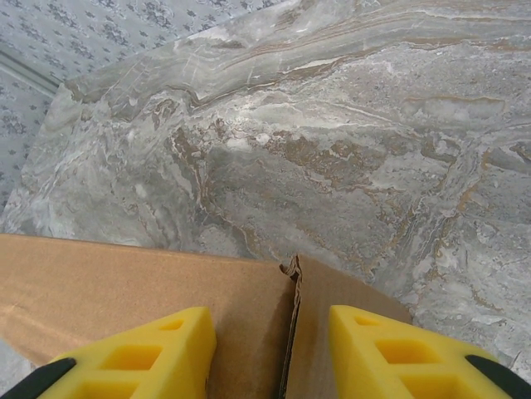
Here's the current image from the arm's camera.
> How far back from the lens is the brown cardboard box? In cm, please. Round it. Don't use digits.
Fourteen centimetres.
